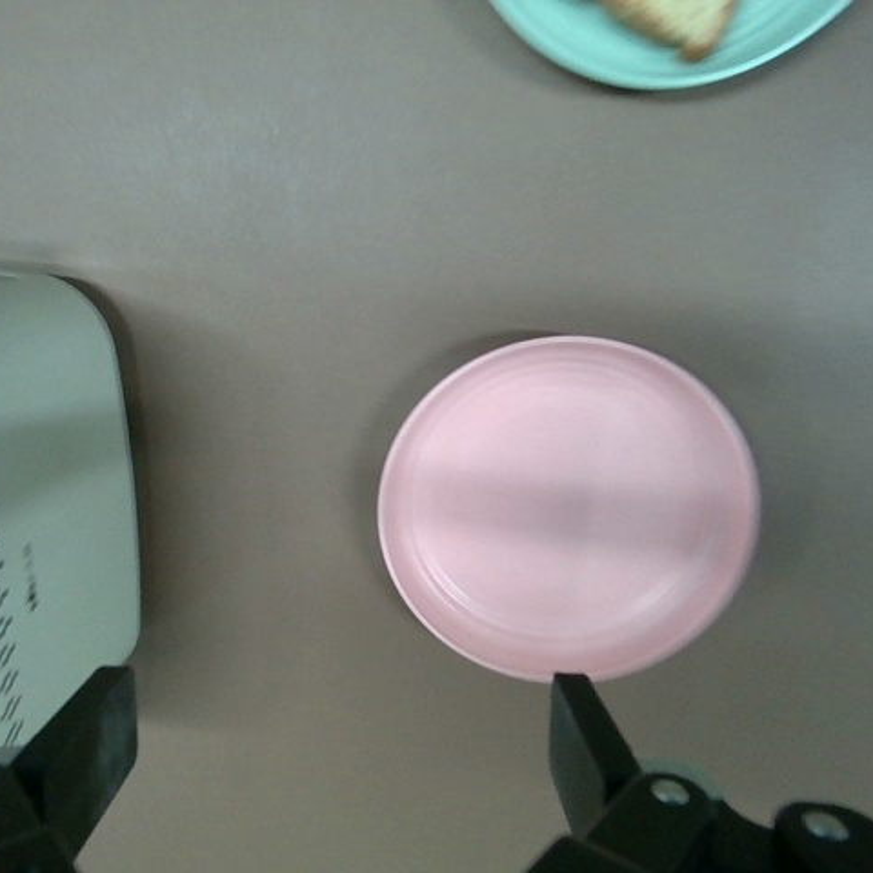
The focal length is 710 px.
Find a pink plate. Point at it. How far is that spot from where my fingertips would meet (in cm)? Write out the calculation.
Where the fingertips would meet: at (345, 710), depth ~ 16.4 cm
Pink plate: at (571, 490), depth ~ 39.4 cm
Ahead = object depth - fingertip depth = 39.4 - 16.4 = 23.0 cm
Right of the fingertips ~ 11.2 cm
Down from the fingertips ~ -3.7 cm
Distance = sqrt(ahead**2 + right**2 + down**2) = sqrt(23.0**2 + 11.2**2 + (-3.7)**2) = 25.8 cm
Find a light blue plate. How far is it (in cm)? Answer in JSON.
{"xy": [575, 35], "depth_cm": 32.6}
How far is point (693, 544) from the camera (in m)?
0.395
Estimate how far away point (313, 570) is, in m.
0.428
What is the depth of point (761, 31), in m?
0.316
